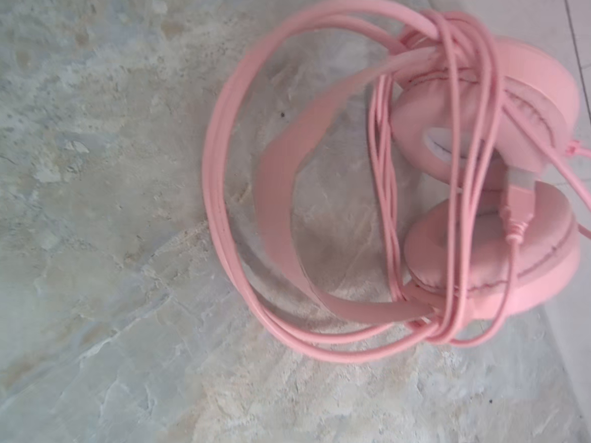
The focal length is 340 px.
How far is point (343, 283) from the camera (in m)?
0.228
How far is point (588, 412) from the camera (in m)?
0.537
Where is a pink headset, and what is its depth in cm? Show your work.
Location: (481, 119)
Edge pixels: (386, 0), (510, 314)
Apparent size = sqrt((510 - 386)**2 + (314 - 0)**2) = 338 px
Actual size ~ 16.5 cm
Distance = focal length * actual size / apparent size = 340 * 16.5 / 338 = 16.6 cm
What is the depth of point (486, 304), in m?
0.196
